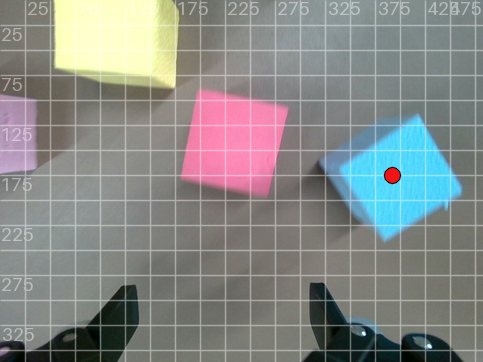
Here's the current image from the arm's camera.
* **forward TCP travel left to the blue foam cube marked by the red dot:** 3.0 centimeters
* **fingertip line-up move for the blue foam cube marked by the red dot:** Right 10.7 centimeters / up 6.1 centimeters
